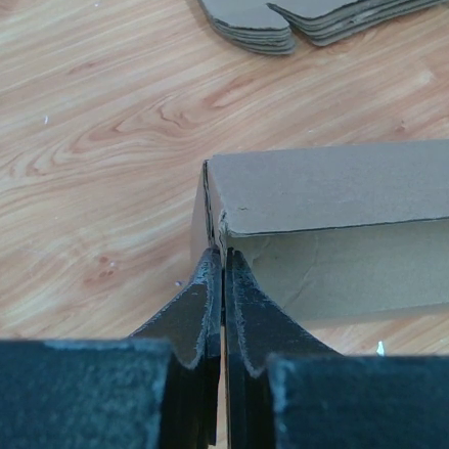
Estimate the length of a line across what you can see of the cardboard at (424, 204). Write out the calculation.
Actual size ≈ 6.5 cm
Edges: (420, 142), (431, 310)
Size in the image = √((431 − 420)² + (310 − 142)²) = 168 px
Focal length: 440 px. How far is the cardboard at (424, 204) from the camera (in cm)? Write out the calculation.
Depth = focal length × actual size ÷ size in the image = 440 × 6.5 ÷ 168 = 17.0 cm
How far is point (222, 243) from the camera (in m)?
0.14
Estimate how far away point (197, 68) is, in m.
0.39
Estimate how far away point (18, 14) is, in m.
0.39
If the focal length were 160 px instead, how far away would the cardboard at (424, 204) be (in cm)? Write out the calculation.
Depth = focal length × actual size ÷ size in the image = 160 × 6.5 ÷ 168 = 6.2 cm
